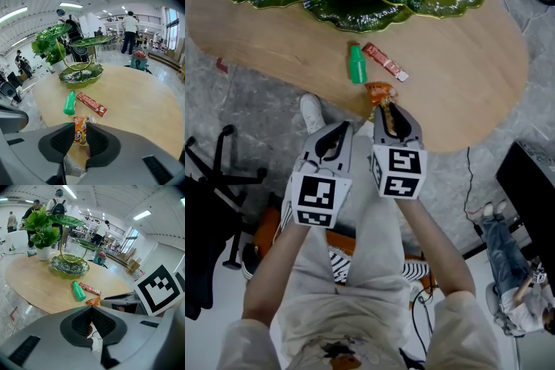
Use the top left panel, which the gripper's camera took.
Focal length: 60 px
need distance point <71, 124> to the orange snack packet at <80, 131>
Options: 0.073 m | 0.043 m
0.043 m
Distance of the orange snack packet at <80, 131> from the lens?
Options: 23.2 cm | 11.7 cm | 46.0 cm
11.7 cm
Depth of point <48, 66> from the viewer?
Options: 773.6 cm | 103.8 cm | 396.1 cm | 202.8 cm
202.8 cm
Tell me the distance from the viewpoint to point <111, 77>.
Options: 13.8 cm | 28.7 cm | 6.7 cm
28.7 cm
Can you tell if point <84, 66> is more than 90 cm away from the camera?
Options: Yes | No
No
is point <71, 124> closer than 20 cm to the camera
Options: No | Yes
Yes
